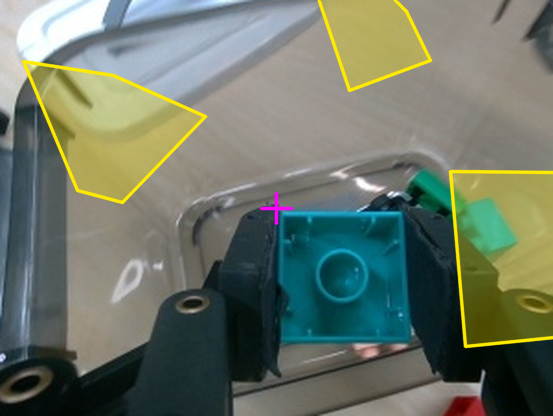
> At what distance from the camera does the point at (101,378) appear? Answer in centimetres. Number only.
6.6
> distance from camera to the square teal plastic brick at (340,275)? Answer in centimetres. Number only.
9.6
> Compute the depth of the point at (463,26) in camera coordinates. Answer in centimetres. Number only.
20.0
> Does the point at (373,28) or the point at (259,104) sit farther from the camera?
point at (259,104)
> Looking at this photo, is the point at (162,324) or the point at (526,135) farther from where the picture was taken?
point at (526,135)
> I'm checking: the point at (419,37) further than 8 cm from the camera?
Yes.
